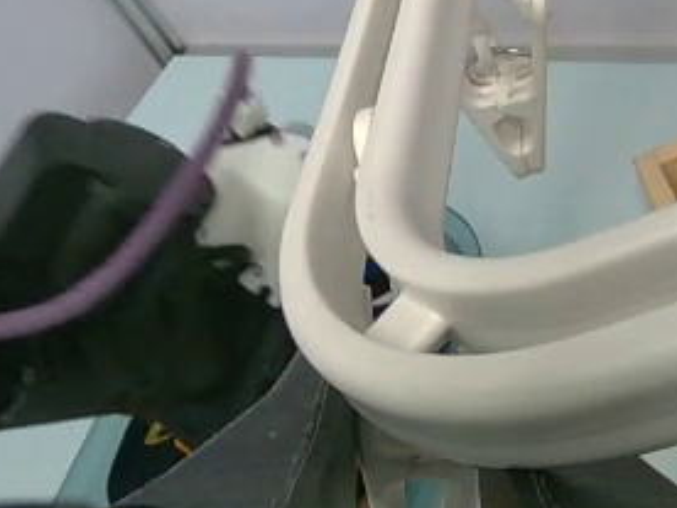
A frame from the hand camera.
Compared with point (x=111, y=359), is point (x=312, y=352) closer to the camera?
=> Yes.
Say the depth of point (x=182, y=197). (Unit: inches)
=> 14 inches.
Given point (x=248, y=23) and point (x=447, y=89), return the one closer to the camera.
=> Point (x=447, y=89).
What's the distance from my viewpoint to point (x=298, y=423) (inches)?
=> 4 inches.
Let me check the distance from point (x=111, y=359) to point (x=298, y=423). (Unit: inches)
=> 11 inches.
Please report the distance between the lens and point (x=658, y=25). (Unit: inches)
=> 30 inches.
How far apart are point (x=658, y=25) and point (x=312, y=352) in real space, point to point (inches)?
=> 29 inches.
